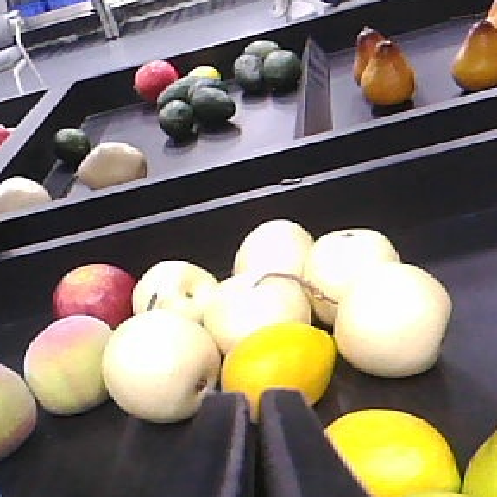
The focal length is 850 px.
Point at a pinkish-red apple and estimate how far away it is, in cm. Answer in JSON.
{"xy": [64, 354], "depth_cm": 66.4}
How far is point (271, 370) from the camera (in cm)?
57.6
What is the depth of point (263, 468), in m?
0.100
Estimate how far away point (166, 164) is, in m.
1.207
